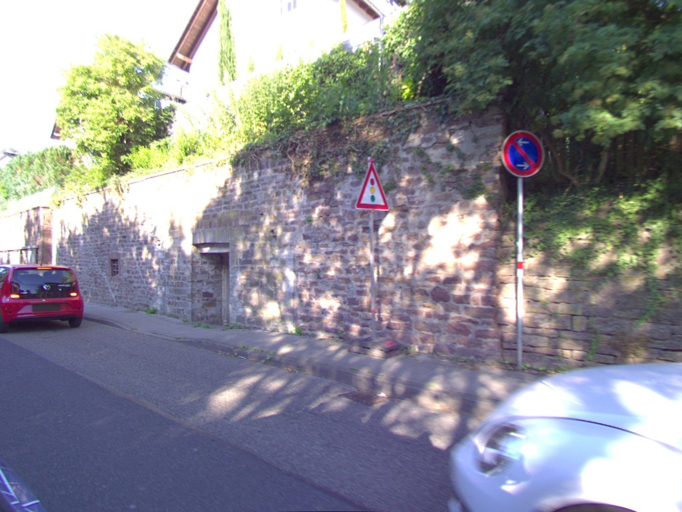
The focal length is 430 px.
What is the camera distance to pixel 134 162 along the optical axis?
13.6 m

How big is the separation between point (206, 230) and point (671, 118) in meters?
8.86

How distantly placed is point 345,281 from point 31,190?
2416 centimetres

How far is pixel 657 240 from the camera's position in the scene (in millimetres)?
5010

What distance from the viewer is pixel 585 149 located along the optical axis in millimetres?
5779

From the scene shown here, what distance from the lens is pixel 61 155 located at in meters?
21.2

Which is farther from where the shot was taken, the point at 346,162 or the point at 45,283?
the point at 45,283

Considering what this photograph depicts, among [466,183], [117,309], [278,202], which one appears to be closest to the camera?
[466,183]

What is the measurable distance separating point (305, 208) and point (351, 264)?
1.55 m

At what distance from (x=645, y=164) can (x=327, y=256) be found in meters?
4.94

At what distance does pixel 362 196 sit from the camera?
6424mm

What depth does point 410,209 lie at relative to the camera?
6.72 metres

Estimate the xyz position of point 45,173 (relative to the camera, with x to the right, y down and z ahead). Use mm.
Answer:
(-15380, -4145, 21839)

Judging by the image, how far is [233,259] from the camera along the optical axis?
377 inches

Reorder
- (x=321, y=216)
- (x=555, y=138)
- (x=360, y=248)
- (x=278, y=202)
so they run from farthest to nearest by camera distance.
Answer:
(x=278, y=202) → (x=321, y=216) → (x=360, y=248) → (x=555, y=138)

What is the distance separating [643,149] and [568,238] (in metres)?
1.49

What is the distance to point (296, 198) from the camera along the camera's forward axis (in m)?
8.34

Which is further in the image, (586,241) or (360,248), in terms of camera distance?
(360,248)

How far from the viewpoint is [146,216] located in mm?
12217

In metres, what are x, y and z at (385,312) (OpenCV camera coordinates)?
(0.74, 0.91, 7.04)

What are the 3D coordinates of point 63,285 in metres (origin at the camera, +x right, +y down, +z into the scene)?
(-6.35, 0.65, 9.61)

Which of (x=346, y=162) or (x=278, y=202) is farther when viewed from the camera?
(x=278, y=202)

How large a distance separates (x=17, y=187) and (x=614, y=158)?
30837 millimetres
